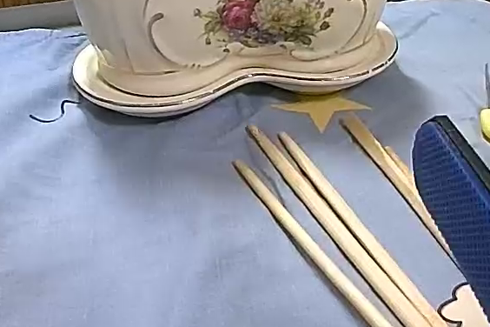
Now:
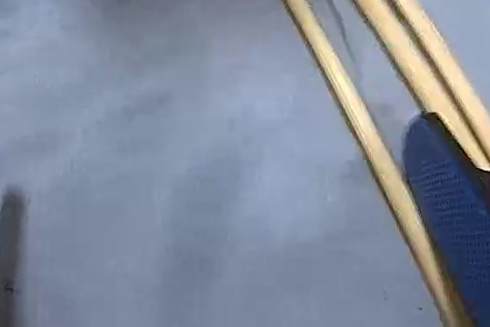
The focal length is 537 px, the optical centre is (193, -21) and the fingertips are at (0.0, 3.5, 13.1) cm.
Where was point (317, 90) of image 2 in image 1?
[271, 233]
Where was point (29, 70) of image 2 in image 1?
[73, 223]
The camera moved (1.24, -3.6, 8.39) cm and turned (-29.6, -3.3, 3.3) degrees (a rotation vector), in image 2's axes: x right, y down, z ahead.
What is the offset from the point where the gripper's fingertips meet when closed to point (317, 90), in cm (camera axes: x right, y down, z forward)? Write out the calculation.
Same point in image 1: (271, 233)
Lens distortion: too large to triangulate
Depth by eye ≈ 12.9 cm
Right of the camera = (x - centre x) · depth / focal length = (317 - 193) · 12.9 / 537 = 3.0 cm
Down from the camera = (y - centre y) · depth / focal length = (90 - (-21)) · 12.9 / 537 = 2.7 cm
From the fingertips = (right, down, depth) - fingertips = (3.0, 2.7, 12.9) - (0.0, 3.5, 13.1) = (3.0, -0.8, -0.2) cm
Would closing now pinch that exact spot? maybe
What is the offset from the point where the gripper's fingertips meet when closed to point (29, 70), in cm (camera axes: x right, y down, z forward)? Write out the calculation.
Same point in image 1: (73, 223)
Lens distortion: too large to triangulate
Depth by eye ≈ 14.4 cm
Right of the camera ≈ -4.6 cm
Down from the camera ≈ 2.5 cm
From the fingertips = (right, down, depth) - fingertips = (-4.6, 2.5, 14.4) - (0.0, 3.5, 13.1) = (-4.6, -1.0, 1.3) cm
Would closing now pinch that exact spot? no
